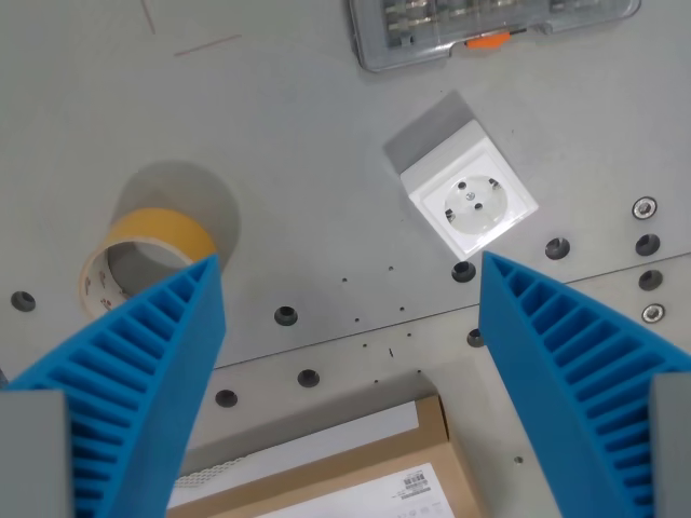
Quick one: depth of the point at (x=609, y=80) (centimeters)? Depth: 43.4 cm.
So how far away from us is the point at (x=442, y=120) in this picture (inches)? It's about 17.5 in away.
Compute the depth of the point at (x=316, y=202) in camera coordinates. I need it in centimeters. Roughly 46.7 cm.
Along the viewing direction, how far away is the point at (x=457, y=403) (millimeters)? It's about 547 mm away.
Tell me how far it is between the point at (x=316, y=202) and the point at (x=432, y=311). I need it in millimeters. roughly 127 mm
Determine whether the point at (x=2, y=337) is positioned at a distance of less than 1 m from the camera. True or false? True
